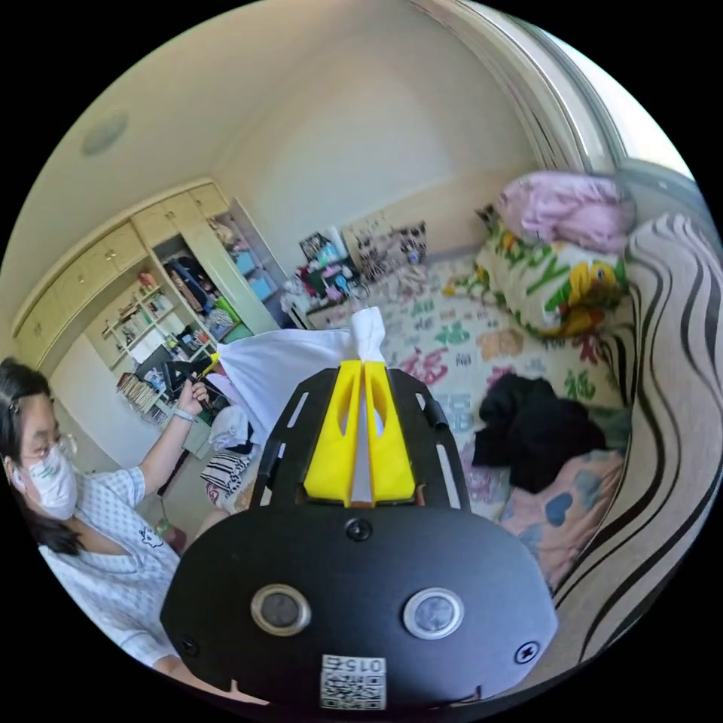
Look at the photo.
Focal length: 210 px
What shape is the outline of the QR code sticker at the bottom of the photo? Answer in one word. Rectangular
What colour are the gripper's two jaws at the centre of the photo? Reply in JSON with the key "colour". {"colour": "yellow"}
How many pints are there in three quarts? There are six pints in three quarts.
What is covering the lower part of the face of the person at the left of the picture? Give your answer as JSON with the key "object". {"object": "face mask"}
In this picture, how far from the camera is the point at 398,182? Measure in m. 1.6
